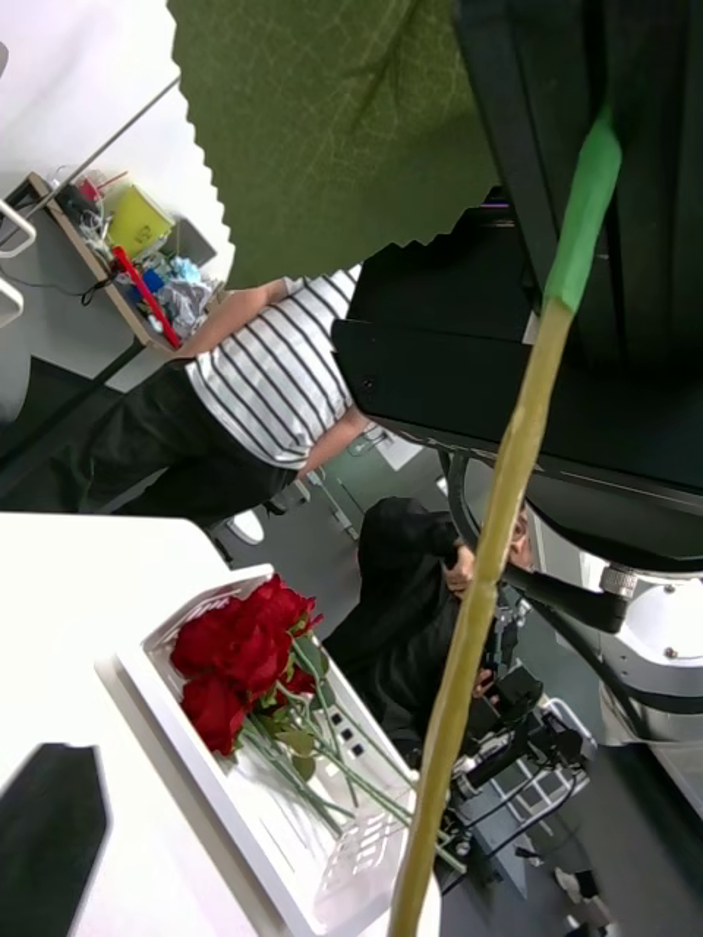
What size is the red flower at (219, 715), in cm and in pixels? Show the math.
Actual size ≈ 7.6 cm
Endpoints: (195, 678), (234, 737)
Size in the image = √((234 - 195)² + (737 - 678)²) = 71 px
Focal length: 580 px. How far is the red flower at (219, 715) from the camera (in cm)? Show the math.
Depth = focal length · actual size / size in the image = 580 · 7.6 / 71 = 62.1 cm
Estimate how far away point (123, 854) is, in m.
0.459
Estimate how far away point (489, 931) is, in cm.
271.0
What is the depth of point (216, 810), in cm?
54.7
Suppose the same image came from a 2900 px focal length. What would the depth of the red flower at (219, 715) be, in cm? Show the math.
Depth = focal length · actual size / size in the image = 2900 · 7.6 / 71 = 310.4 cm
